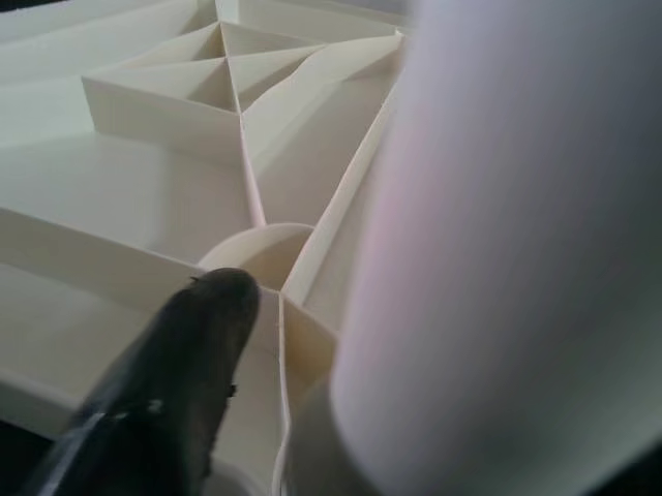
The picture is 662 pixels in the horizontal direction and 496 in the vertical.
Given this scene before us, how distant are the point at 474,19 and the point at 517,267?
0.142 ft

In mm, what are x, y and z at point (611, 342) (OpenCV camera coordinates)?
(44, 16, 65)

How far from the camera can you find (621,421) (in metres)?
0.068

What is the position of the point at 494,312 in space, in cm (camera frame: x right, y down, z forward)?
(2.8, 1.2, 7.2)

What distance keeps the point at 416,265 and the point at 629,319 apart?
0.038 metres

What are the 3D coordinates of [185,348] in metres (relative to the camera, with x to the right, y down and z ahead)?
(-0.023, 0.016, 0.065)

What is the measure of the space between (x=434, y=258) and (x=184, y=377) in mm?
51

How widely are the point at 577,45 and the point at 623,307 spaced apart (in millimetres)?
41

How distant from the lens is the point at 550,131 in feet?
0.217

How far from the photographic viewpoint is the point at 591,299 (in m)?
0.064

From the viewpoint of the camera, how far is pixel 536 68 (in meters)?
0.068

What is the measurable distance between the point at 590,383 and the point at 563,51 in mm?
54

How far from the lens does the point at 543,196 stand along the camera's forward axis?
6.7cm

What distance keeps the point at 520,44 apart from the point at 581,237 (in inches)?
1.28

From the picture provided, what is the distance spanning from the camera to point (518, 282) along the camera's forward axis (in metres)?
0.070

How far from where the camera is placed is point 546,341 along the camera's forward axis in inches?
2.68

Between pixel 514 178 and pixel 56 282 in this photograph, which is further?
pixel 56 282

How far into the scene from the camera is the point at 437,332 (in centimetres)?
7.9

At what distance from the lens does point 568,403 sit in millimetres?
69

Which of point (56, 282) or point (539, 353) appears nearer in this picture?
point (539, 353)

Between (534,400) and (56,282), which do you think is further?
(56,282)

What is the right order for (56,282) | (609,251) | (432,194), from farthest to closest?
1. (56,282)
2. (432,194)
3. (609,251)

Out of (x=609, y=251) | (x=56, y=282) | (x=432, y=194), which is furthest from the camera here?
(x=56, y=282)
